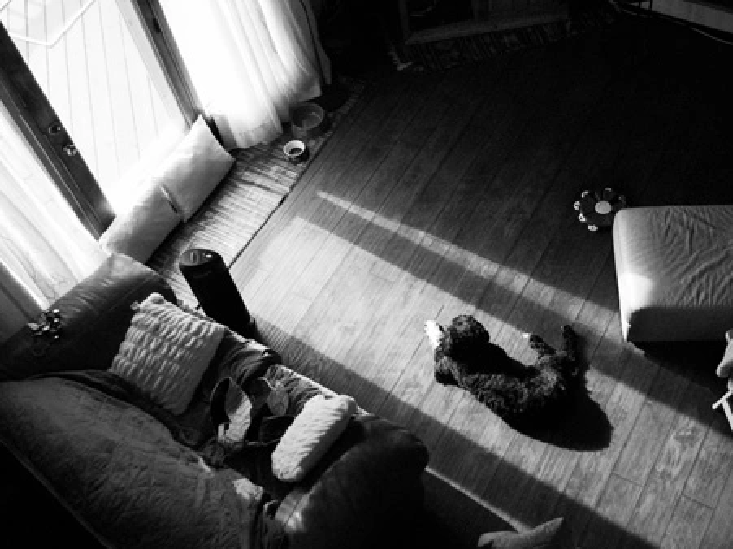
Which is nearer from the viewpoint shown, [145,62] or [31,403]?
[31,403]

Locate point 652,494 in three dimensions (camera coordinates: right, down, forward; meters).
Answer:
(1.06, 0.81, 3.06)

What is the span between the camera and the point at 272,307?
12.4ft

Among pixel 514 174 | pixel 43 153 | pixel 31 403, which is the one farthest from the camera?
pixel 514 174

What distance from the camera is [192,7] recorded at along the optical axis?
3.79 m

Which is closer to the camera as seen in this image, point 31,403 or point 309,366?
point 31,403

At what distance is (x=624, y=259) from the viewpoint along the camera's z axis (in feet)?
11.1

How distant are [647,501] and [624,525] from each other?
0.13 m

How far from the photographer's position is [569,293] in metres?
3.61

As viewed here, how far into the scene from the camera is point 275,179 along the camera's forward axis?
4.22m

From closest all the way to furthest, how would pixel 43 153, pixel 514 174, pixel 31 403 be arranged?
pixel 31 403 → pixel 43 153 → pixel 514 174

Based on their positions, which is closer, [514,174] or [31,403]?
[31,403]

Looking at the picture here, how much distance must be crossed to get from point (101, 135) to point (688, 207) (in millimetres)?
2945

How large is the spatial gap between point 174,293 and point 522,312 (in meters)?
1.52

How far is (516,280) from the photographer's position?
12.1 feet

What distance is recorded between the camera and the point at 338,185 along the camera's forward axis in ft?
13.6

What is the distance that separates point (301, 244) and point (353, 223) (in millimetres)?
269

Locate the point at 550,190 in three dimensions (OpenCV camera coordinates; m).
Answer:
(0.88, -0.40, 3.95)

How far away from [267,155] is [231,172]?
0.21 meters

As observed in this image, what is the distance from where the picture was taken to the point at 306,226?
402 centimetres

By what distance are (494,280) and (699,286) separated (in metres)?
0.88

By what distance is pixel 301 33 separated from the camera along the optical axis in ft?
14.0

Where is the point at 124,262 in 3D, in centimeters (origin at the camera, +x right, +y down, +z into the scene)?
(-97, -5, 337)
